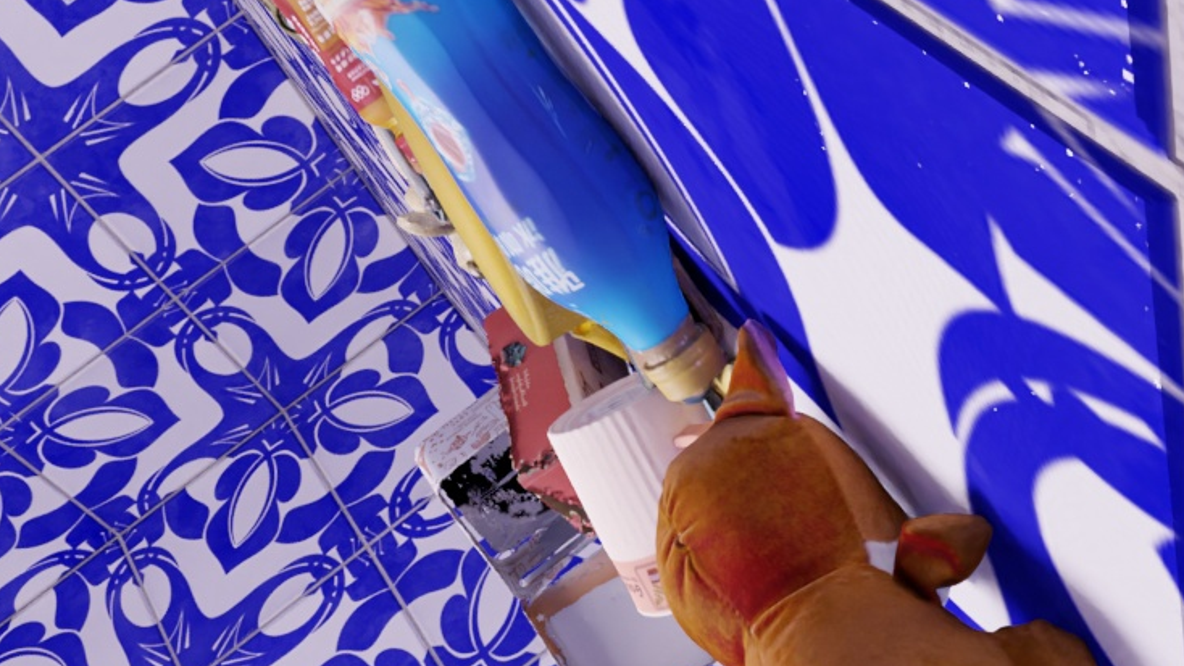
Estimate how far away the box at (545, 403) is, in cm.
96.3
